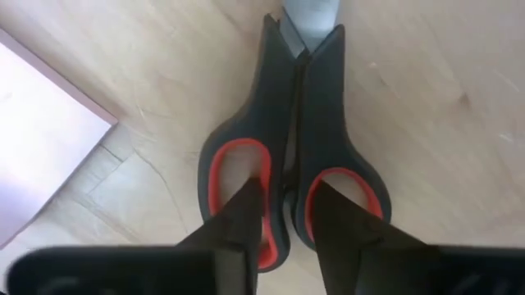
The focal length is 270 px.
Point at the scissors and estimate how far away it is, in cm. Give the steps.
Pixel: (296, 95)
Edges: (200, 155), (344, 118)
Span in the image = √((344 - 200)² + (155 - 118)²) = 149 px
Actual span ≈ 4.8 cm
Distance from the camera = focal length · actual span / span in the image = 270 · 4.8 / 149 = 8.7 cm
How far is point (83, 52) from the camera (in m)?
0.08
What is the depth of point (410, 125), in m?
0.08
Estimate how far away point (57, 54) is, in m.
0.08
